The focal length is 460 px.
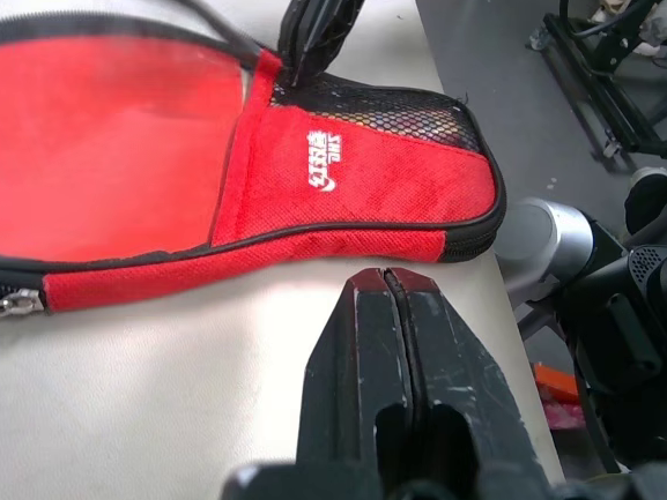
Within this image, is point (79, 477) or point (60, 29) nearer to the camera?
point (79, 477)

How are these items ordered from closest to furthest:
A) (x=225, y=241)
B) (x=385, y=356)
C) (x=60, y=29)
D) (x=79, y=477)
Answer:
(x=385, y=356)
(x=79, y=477)
(x=225, y=241)
(x=60, y=29)

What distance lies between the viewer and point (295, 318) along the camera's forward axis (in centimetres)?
17.8

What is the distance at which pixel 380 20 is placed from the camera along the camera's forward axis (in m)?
0.331

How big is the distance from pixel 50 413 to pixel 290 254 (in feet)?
0.319

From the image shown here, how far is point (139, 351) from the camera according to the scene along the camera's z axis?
16.1 cm

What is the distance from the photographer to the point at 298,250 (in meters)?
0.188

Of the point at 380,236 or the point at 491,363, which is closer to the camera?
the point at 491,363

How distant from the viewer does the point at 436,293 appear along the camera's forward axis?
0.078m

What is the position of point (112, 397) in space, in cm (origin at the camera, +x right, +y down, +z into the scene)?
(-7.2, 4.9, 15.1)

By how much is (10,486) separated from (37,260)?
7.2 cm

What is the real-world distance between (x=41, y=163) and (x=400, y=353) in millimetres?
193

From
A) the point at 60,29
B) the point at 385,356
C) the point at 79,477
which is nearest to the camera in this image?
the point at 385,356

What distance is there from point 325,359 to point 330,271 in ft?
0.401

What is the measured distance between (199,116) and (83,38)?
0.086 metres

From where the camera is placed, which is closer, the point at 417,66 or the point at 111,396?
the point at 111,396

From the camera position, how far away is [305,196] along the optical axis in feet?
0.654

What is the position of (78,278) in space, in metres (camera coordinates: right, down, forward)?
(-0.088, 0.010, 0.158)

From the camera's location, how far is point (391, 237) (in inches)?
7.67

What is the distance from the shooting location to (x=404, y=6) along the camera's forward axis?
35.1 cm

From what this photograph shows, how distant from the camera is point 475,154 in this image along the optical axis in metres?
0.238

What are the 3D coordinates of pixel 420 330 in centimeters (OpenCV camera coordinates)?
(1.3, 1.2, 6.9)

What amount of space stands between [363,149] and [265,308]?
0.309 feet
